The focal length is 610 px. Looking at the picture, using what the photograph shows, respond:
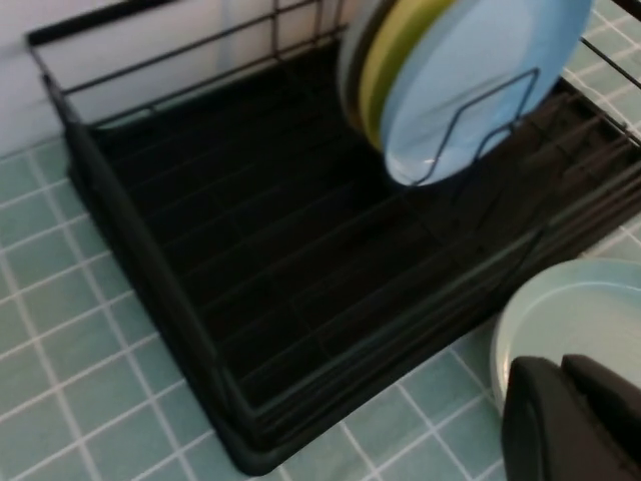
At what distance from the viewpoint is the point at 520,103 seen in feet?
1.625

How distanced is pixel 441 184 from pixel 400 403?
0.192 metres

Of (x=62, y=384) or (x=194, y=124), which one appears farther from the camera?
(x=194, y=124)

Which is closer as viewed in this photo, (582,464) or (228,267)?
(582,464)

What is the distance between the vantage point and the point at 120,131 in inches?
21.09

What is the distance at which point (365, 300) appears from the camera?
455 millimetres

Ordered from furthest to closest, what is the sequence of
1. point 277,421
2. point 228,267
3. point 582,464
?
point 228,267 > point 277,421 > point 582,464

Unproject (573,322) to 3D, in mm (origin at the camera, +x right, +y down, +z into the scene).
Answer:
(184, 56, 450)

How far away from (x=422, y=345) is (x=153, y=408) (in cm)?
19.1

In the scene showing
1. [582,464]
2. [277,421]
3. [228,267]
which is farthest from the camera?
[228,267]

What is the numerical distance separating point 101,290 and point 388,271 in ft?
0.717

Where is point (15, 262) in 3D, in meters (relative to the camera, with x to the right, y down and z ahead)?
(-0.236, 0.012, 0.472)

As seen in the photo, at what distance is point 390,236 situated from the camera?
49.2 centimetres

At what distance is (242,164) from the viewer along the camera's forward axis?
0.528 meters

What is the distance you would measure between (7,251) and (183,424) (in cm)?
20.2

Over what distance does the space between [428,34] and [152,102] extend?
10.81 inches

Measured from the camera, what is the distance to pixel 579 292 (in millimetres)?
462

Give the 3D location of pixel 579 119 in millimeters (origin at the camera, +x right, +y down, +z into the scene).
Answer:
(238, -117, 570)

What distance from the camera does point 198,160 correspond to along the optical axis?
0.528 metres

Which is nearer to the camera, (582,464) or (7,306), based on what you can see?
(582,464)

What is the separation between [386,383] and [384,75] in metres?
0.211

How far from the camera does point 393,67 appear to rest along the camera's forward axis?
402 mm

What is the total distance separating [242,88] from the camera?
0.577 m
